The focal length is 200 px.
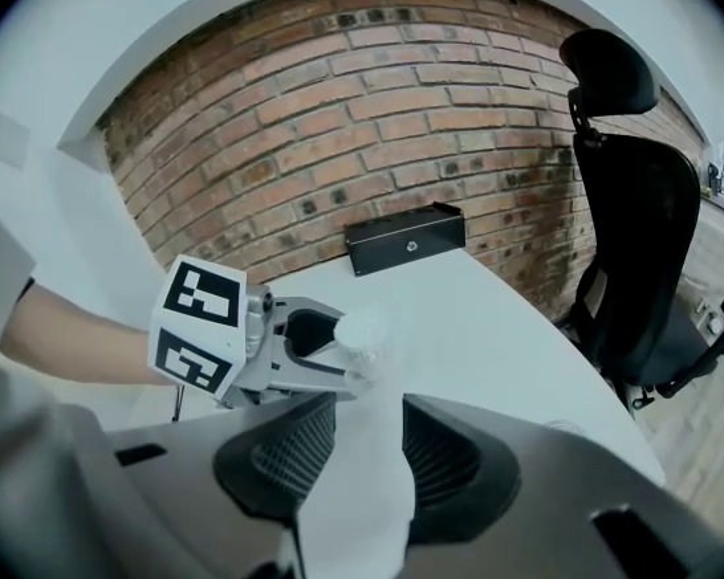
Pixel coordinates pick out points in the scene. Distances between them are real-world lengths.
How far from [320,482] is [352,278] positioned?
345mm

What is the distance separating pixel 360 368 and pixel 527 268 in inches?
30.40

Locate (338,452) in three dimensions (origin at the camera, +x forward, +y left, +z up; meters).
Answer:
(0.163, 0.024, -0.161)

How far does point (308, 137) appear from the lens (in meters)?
0.379

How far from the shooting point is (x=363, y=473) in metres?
0.141

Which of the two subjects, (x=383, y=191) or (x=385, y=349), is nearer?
(x=385, y=349)

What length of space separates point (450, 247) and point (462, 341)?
236 mm

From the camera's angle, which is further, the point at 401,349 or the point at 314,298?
the point at 314,298

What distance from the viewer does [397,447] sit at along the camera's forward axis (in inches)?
6.05

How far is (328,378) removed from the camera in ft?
0.551

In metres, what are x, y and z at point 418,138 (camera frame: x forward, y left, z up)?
(0.398, -0.128, 0.353)

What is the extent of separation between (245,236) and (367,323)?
17.77 inches

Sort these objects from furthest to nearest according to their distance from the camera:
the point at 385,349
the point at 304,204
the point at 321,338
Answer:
1. the point at 304,204
2. the point at 321,338
3. the point at 385,349

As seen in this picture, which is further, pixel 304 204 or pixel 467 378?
pixel 304 204

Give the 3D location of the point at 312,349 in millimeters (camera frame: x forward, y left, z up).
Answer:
(243, 63, -75)

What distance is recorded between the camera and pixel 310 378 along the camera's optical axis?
16.1 centimetres

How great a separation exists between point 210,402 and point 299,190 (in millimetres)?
463

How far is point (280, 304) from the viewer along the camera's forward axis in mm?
205

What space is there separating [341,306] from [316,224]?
244 millimetres

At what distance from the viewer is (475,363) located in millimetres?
195

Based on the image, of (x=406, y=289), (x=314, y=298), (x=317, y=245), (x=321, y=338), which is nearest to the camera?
(x=321, y=338)

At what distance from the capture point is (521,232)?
0.540 metres

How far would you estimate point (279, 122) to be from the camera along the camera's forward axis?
35.3 cm
